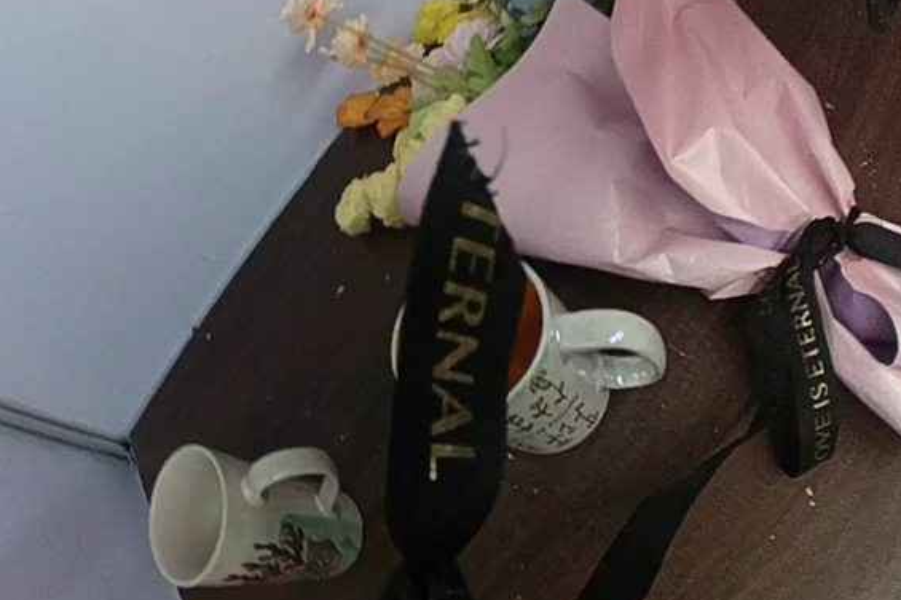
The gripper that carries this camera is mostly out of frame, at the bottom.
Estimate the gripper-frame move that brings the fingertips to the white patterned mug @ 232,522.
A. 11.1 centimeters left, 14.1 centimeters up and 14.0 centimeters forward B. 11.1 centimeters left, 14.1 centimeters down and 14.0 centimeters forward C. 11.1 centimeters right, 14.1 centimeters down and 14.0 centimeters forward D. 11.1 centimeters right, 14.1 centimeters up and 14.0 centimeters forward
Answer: B. 11.1 centimeters left, 14.1 centimeters down and 14.0 centimeters forward
